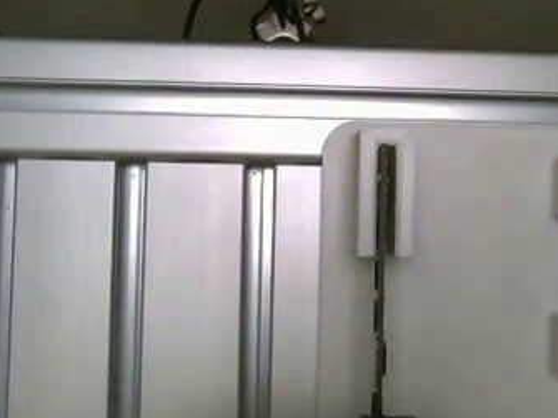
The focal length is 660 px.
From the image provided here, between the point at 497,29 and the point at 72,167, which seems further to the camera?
the point at 497,29

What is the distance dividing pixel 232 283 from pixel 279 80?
0.065m

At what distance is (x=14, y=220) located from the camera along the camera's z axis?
0.206 metres

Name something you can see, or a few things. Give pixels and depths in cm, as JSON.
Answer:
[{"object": "ram", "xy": [380, 282], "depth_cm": 16.8}, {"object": "white fixture", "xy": [475, 368], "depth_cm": 19.2}]

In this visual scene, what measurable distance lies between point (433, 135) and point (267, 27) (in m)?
0.502

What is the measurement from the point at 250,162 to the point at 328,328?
5.6 cm

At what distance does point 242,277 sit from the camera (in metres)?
0.204

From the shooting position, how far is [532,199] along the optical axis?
0.193 m

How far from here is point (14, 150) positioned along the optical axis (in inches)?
8.16

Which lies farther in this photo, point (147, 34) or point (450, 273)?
point (147, 34)

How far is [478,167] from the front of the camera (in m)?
0.195

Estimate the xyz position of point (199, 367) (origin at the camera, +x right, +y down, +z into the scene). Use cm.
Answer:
(-2.4, 4.8, 20.3)

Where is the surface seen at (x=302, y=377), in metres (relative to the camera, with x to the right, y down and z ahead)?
(0.007, 0.051, 0.201)

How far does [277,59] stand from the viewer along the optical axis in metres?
0.205

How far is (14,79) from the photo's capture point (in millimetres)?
209

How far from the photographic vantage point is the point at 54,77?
0.208 m

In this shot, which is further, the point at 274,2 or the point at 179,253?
the point at 274,2

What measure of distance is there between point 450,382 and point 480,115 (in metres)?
0.083
